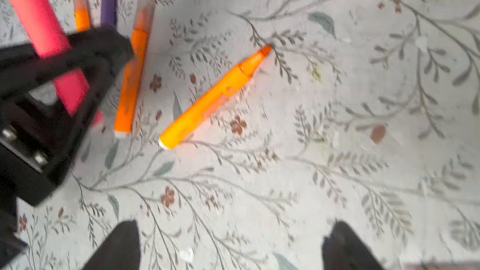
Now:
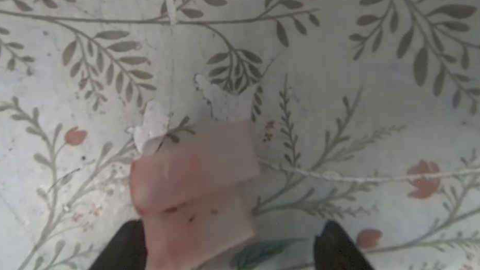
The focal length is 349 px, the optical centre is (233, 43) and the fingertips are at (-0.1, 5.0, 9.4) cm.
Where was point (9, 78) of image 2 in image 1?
[334, 207]
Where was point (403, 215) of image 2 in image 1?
out of view
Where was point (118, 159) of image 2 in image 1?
[390, 269]
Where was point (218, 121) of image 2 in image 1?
[457, 266]
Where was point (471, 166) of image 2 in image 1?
out of view
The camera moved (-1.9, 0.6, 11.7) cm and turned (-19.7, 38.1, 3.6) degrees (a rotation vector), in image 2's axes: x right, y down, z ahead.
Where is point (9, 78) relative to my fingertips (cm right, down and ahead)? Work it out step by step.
In image 1: (334, 207)
Lens distortion: small
Corrected for the turn = (334, 207) rotated by (19.7, -38.1, -3.6) degrees = (98, 77)
Shift in x = 98 - 9 = 89 px
Pixels from centre = 98 - 233 = -135 px
Depth = (focal length · move right - pixels from centre · move ahead) / shift = (349 · (-1.9) - (-135) · 11.7) / 89 = (-663.1 - (-1579.5)) / 89 = 916.4 / 89 = 10.3 cm
Right of the camera = (x - centre x) · depth / focal length = (9 - 233) · 10.3 / 349 = -6.6 cm
Down from the camera = (y - centre y) · depth / focal length = (78 - 43) · 10.3 / 349 = 1.0 cm
From the fingertips = (right, down, depth) - fingertips = (-6.6, 1.0, 10.3) - (-0.1, 5.0, 9.4) = (-6.5, -4.0, 0.9) cm
Between the fingers? no
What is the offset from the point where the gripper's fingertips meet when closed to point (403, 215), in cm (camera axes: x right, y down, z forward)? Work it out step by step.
In image 1: out of view, so can't triangulate
Estimated depth ≈ 11.2 cm
Right of the camera ≈ 5.5 cm
Down from the camera ≈ 5.2 cm
From the fingertips = (right, down, depth) - fingertips = (5.5, 5.2, 11.2) - (-0.1, 5.0, 9.4) = (5.6, 0.2, 1.8) cm
Between the fingers? no
